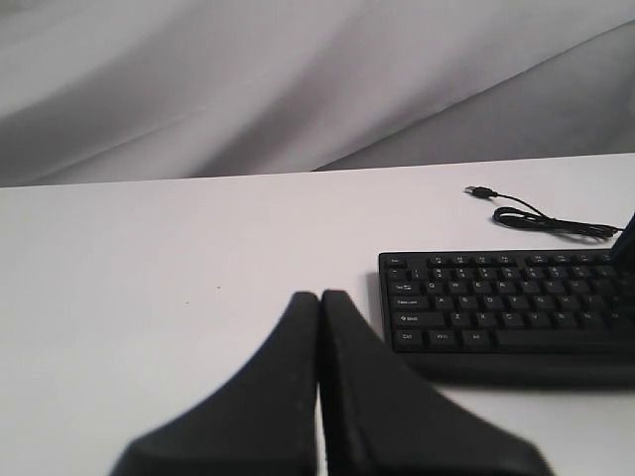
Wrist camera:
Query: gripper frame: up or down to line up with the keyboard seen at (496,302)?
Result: down
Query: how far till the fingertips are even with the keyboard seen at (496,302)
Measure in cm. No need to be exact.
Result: 22 cm
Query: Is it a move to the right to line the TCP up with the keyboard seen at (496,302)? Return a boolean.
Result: true
